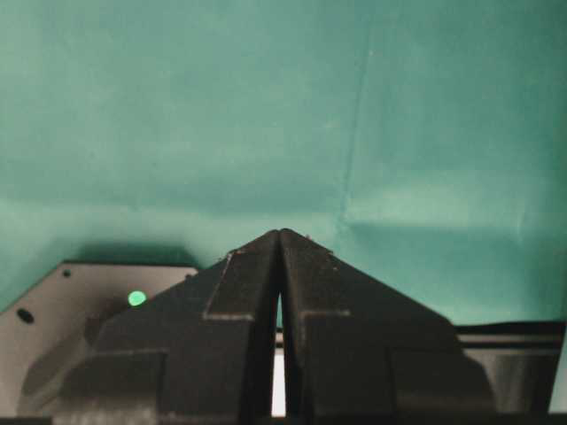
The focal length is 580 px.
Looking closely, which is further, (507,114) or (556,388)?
(556,388)

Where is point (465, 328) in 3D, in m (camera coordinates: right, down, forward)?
(0.155, 0.090, 0.480)

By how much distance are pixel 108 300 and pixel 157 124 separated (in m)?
0.124

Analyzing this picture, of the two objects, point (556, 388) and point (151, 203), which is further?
point (556, 388)

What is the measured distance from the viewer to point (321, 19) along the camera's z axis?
0.388 m

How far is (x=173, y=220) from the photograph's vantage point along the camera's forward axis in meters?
0.406

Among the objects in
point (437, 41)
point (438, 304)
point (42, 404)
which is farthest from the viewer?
point (438, 304)

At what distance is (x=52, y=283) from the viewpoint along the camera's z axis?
0.383 m

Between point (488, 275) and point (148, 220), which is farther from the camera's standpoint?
point (488, 275)

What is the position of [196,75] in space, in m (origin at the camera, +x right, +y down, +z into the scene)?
(-0.056, -0.096, 0.382)

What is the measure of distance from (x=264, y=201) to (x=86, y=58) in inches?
5.95

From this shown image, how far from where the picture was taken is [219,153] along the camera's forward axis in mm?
399

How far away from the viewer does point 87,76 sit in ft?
1.210

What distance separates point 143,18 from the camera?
366 mm

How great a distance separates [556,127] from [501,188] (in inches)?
2.47

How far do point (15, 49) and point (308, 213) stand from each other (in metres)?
0.222

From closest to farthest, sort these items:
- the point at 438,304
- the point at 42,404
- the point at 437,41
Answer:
the point at 42,404 < the point at 437,41 < the point at 438,304

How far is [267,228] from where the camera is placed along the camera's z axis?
0.422m

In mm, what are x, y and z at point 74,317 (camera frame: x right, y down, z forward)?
(-140, 66, 392)

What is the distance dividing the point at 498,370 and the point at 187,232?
29.4 cm

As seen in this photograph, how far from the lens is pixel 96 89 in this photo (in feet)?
1.221

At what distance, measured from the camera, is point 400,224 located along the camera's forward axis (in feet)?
1.448

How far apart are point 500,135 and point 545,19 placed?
0.088m
